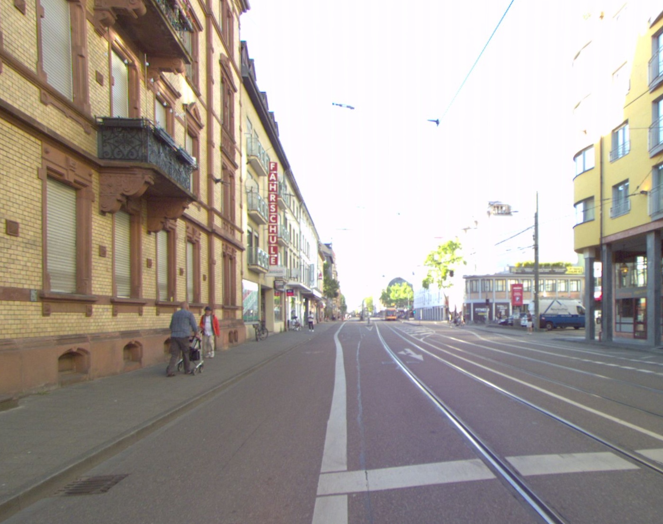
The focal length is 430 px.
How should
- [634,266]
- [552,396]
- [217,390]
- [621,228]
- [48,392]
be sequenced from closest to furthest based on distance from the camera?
[552,396]
[48,392]
[217,390]
[621,228]
[634,266]

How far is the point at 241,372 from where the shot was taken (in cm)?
1270

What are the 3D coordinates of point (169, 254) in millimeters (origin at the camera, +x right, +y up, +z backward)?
(-4705, 127, -14352)

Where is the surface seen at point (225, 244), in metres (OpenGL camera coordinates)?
(-4.18, 0.62, -19.36)

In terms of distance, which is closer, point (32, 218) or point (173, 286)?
point (32, 218)

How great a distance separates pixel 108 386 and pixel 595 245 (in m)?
21.5

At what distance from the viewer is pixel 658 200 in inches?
635

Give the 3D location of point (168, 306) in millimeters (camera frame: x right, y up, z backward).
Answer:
(-4553, -1402, -13556)

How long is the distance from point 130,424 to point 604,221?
21.6m

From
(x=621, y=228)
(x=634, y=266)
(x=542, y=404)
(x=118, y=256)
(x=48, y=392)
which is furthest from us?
(x=634, y=266)

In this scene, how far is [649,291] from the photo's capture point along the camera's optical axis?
16.4 metres

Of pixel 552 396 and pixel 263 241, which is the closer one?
pixel 552 396

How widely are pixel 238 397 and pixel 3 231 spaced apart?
4.75 meters

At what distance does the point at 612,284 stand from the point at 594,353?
572 cm

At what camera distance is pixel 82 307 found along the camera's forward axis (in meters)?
9.63

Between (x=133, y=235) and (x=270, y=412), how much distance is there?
6700mm

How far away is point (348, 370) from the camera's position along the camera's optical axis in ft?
41.6

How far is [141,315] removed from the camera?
482 inches

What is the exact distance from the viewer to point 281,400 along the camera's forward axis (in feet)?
28.6

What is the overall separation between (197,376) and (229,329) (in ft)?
25.4

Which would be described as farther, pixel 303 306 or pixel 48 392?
pixel 303 306

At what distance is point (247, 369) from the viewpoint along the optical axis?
13.1 m

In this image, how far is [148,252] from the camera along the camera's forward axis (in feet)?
41.9
